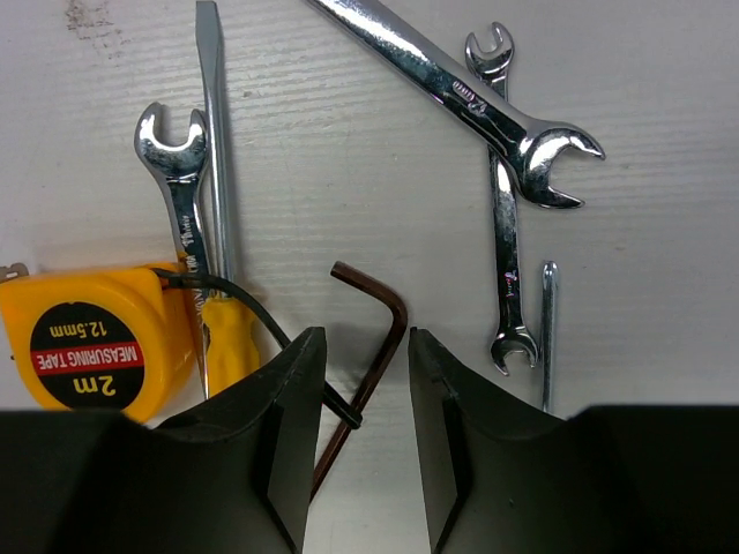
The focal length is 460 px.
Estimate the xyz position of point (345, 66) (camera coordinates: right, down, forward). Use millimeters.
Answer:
(-6, -64, 139)

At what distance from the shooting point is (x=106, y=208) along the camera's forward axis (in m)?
0.156

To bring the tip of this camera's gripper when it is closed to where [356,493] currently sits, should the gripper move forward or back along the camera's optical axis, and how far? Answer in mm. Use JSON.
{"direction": "forward", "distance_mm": 22}

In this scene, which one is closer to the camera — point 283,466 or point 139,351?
point 283,466

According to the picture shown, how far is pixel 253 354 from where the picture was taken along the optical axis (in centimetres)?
15.2

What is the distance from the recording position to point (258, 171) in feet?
0.487

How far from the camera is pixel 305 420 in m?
0.113

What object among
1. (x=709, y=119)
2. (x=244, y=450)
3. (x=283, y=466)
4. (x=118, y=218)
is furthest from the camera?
(x=118, y=218)

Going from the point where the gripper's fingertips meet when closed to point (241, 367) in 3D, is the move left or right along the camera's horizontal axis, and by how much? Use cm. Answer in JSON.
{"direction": "left", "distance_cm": 4.0}

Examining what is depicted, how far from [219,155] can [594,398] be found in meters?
0.149

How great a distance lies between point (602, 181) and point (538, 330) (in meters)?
0.051

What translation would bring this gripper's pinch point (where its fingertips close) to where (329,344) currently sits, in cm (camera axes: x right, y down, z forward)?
(-1.2, 0.3, 1.0)

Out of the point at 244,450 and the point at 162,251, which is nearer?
the point at 244,450

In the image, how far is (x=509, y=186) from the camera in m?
0.141

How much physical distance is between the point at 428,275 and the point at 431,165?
3.5 centimetres

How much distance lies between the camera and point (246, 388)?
0.305 feet

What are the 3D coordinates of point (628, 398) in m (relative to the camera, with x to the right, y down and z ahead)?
(0.090, 0.042, 0.153)

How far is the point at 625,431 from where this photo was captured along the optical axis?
0.033m

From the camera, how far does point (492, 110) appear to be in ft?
0.441

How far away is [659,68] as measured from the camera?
131mm

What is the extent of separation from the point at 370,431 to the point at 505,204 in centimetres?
9.2

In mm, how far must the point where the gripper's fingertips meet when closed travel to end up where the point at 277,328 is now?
29

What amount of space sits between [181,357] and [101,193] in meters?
0.063

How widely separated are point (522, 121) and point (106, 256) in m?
0.146

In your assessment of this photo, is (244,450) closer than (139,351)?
Yes

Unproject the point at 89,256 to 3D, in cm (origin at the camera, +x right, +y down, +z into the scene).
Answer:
(-9.8, -0.6, 16.0)

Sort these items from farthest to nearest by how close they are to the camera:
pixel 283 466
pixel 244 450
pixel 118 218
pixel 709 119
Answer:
1. pixel 118 218
2. pixel 709 119
3. pixel 283 466
4. pixel 244 450
